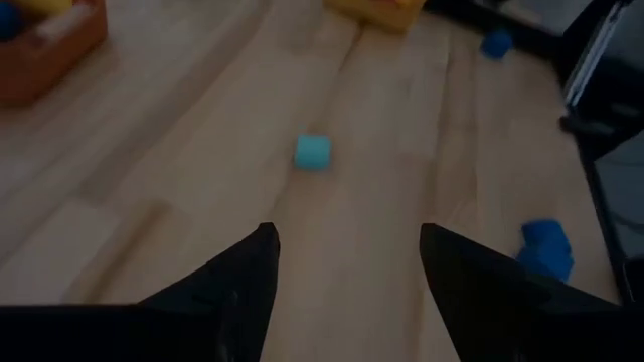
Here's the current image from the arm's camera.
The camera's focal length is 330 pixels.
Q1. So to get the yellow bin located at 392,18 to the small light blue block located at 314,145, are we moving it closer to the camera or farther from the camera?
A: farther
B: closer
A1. B

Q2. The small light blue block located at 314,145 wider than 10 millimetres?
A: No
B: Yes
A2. B

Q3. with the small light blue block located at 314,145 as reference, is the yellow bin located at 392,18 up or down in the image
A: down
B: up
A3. B

